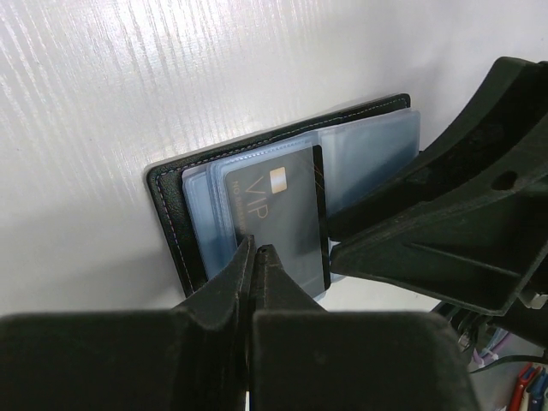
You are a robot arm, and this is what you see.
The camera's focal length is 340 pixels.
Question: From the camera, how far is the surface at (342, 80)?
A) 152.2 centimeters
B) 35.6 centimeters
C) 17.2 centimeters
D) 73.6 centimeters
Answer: C

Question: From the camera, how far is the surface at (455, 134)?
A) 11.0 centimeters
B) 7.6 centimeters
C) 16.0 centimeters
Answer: C

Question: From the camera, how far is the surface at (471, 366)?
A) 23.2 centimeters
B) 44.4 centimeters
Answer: B

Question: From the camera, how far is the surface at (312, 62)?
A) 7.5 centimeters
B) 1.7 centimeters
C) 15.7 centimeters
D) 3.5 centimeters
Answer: C

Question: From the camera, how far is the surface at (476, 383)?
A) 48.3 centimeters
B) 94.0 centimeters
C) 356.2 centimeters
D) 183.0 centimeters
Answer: A

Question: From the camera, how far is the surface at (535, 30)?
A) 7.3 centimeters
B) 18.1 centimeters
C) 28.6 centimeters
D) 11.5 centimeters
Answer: C

